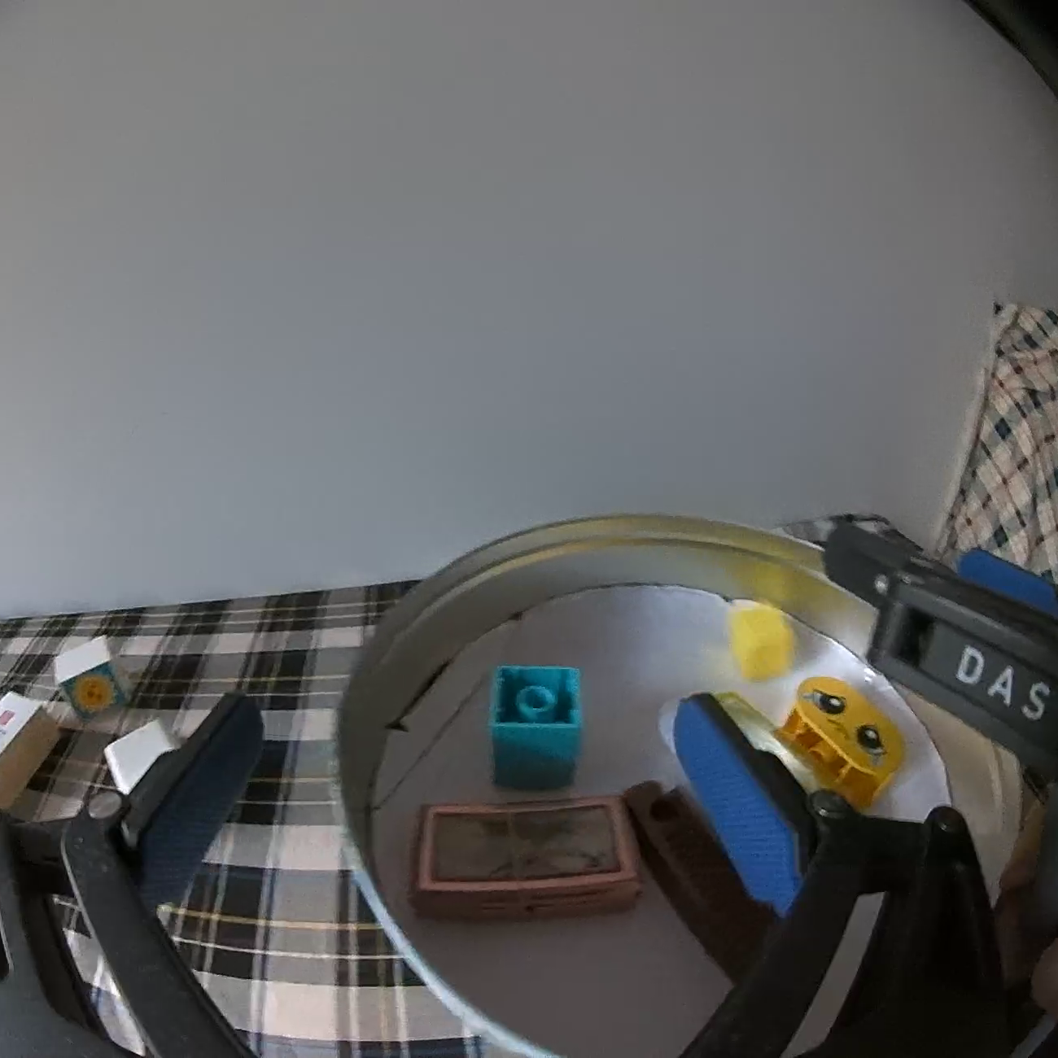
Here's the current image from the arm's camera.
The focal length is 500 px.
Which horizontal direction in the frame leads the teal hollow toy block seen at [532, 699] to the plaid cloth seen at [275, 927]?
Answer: Left.
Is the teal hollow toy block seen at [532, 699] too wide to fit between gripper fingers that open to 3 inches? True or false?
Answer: False.
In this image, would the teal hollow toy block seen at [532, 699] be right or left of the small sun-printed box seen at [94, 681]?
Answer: Right.
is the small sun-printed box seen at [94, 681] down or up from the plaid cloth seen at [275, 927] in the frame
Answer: Up.
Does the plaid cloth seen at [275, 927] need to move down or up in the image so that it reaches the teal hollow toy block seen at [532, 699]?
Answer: Up.
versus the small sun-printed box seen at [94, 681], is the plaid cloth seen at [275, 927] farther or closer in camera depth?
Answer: Closer.
